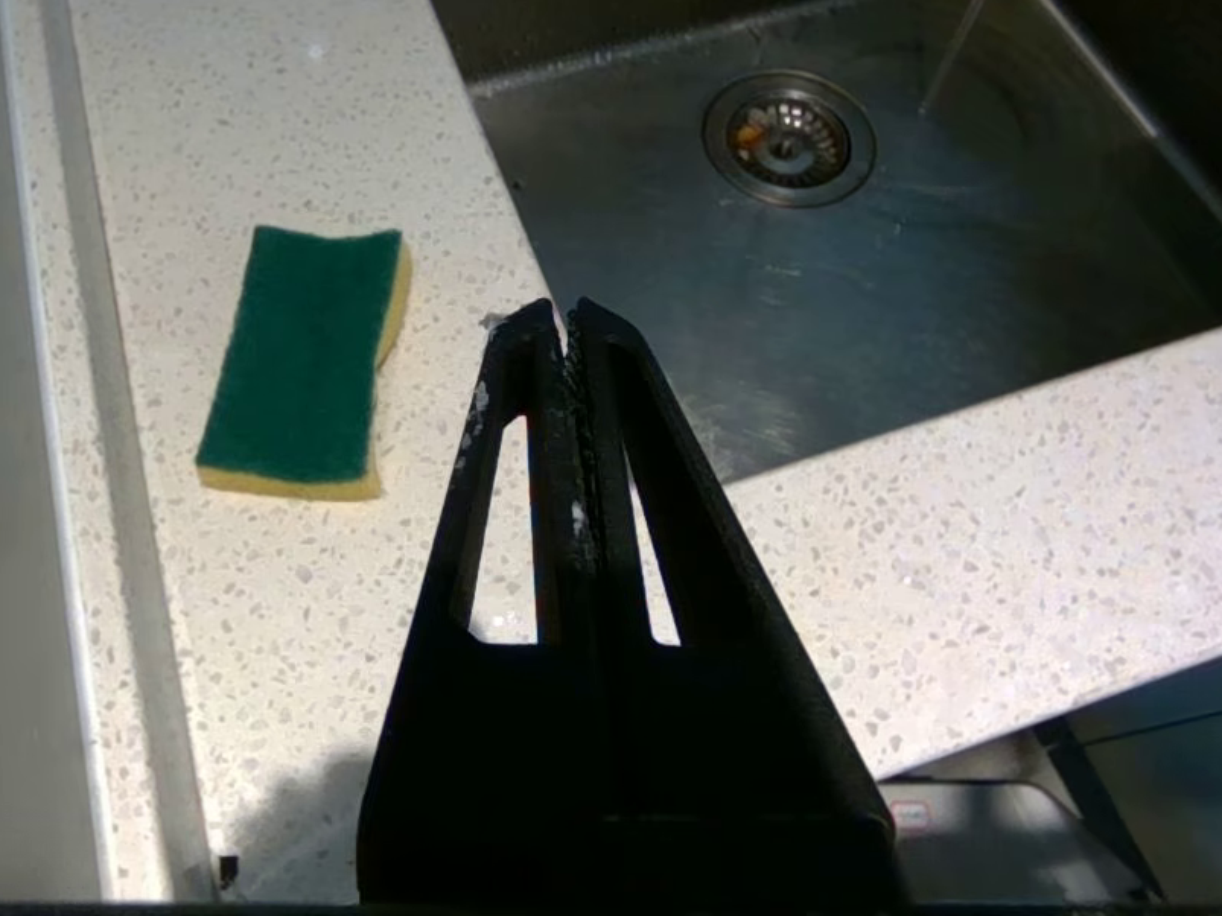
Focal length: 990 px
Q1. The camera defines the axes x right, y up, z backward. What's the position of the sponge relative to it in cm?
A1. (-5.9, 3.9, -38.7)

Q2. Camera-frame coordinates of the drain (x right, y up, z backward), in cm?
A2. (21.6, 17.9, -68.2)

